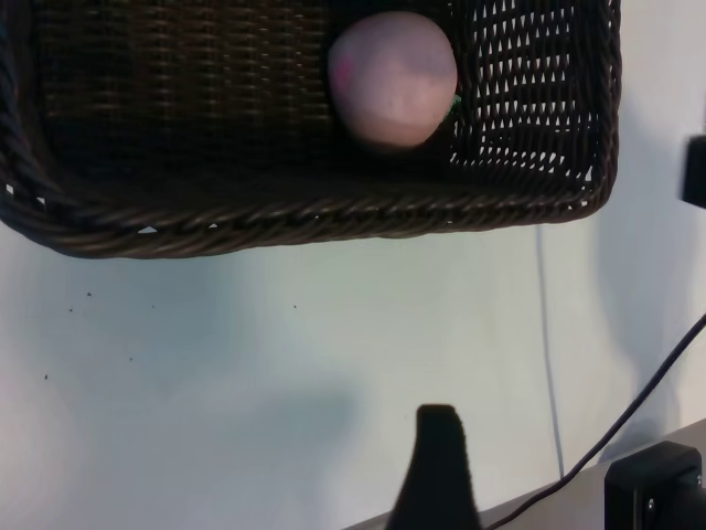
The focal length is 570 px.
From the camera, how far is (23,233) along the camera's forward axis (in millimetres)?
165

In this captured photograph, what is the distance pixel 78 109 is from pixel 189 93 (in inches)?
1.87

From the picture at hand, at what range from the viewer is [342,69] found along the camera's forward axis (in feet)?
0.946

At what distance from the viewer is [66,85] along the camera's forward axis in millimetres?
238

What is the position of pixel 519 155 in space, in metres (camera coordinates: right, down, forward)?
(0.091, -0.054, 0.327)

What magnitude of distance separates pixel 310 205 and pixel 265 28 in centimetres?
11.8

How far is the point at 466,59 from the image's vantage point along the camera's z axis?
0.343m

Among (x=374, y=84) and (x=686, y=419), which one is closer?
(x=374, y=84)

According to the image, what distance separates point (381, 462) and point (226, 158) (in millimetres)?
212

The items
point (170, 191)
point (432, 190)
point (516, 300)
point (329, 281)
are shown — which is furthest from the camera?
point (516, 300)

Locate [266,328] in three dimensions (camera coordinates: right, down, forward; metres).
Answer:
(-0.051, 0.043, 0.314)

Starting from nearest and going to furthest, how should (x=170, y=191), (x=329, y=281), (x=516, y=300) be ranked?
(x=170, y=191), (x=329, y=281), (x=516, y=300)

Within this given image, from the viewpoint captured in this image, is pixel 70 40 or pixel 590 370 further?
pixel 590 370

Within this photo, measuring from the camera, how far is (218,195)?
21.8 centimetres

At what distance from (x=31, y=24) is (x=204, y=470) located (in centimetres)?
21.7

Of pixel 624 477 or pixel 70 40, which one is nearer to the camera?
pixel 70 40

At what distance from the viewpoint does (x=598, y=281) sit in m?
0.497

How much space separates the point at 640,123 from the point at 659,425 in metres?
0.294

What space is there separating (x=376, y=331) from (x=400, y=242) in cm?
5.9

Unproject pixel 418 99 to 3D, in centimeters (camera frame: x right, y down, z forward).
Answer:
(3.0, -7.5, 28.9)

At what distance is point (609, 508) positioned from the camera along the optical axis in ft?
1.651

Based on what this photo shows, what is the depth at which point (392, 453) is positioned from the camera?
368 millimetres

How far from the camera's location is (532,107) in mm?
321
